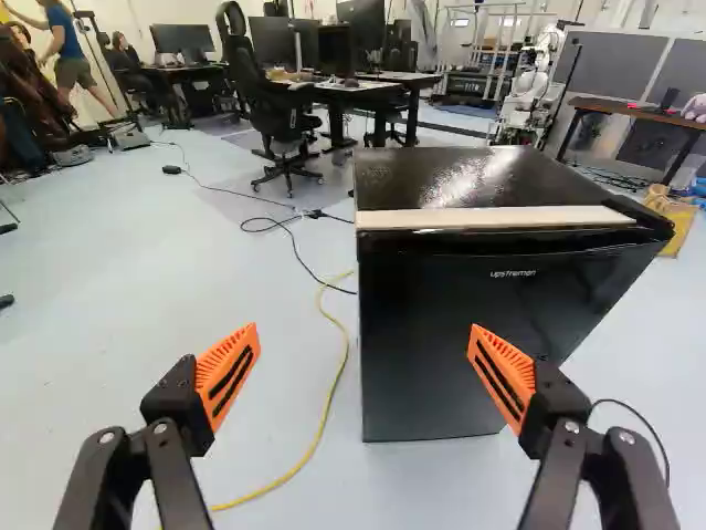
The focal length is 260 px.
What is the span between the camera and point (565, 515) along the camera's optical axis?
70 mm

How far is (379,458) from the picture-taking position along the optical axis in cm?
79.1

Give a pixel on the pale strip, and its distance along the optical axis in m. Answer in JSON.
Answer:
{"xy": [497, 217], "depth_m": 0.391}

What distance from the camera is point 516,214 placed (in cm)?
39.7

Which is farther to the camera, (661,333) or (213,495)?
(661,333)

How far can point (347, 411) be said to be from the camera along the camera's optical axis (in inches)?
35.76

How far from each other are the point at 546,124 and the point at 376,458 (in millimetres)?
3307

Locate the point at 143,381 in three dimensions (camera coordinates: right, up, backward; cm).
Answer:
(-81.6, -45.3, -102.8)

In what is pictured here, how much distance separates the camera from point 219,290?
4.636 ft

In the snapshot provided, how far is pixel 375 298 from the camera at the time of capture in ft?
1.385

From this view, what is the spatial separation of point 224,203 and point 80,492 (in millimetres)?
2425

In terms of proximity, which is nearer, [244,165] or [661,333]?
[661,333]

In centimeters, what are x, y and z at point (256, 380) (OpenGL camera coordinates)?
(-36.9, -44.6, -101.2)

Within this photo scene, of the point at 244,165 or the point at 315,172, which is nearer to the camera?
the point at 315,172

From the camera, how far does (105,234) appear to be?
1.916 meters

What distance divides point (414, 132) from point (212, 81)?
12.241ft

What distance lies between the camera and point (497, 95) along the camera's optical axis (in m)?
5.190

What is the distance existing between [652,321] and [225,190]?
3.029 meters
